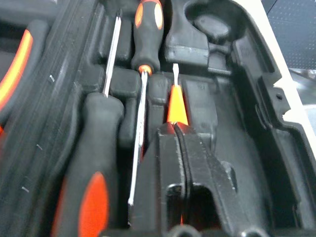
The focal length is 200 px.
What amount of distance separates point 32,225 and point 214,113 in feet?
0.330

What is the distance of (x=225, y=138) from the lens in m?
0.132

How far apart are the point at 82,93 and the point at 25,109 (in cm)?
2.8

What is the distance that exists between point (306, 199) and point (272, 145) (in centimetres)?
3.2

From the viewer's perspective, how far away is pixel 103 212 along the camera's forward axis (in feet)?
0.247

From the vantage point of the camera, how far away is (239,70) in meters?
0.147

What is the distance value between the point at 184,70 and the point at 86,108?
7.9cm

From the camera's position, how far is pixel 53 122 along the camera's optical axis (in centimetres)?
8.9

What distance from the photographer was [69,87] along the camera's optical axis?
103mm

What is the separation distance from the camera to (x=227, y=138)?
0.132 metres

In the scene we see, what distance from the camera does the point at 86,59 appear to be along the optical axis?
0.118 m

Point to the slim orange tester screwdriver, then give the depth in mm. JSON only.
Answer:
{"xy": [175, 107], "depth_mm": 110}

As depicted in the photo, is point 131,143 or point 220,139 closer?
point 131,143

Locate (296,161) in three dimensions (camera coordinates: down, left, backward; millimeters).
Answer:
(24, -79, -110)

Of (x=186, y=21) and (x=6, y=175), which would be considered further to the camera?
(x=186, y=21)

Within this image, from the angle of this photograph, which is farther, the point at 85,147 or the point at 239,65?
the point at 239,65

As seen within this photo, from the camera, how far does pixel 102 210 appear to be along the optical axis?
75 mm

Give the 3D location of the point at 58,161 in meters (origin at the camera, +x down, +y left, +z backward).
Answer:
(0.018, 0.043, -0.084)
